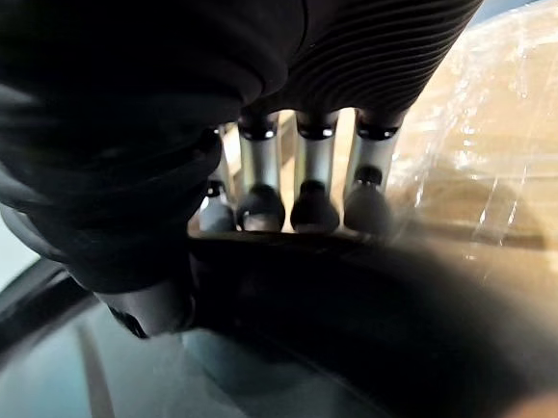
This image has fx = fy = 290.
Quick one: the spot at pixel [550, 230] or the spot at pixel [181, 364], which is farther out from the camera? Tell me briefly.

It would be the spot at pixel [550, 230].

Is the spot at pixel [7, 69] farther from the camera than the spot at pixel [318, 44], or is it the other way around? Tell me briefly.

The spot at pixel [318, 44] is the more distant one.

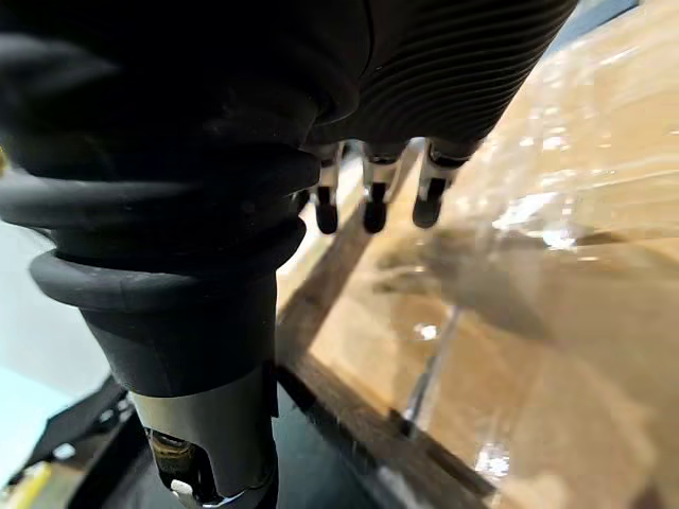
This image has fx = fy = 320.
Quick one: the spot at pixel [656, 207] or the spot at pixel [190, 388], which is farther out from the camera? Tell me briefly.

It would be the spot at pixel [656, 207].

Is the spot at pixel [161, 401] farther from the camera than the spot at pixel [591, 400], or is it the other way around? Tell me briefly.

The spot at pixel [591, 400] is the more distant one.

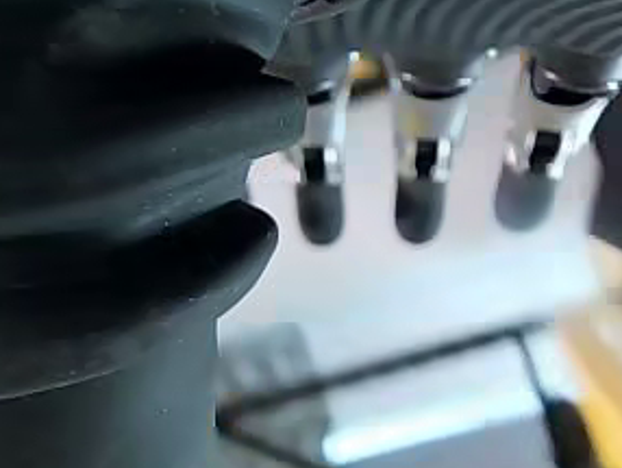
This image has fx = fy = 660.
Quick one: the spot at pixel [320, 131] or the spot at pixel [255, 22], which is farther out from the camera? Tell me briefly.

It would be the spot at pixel [320, 131].

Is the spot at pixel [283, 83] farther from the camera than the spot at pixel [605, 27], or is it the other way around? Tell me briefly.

The spot at pixel [605, 27] is the more distant one.

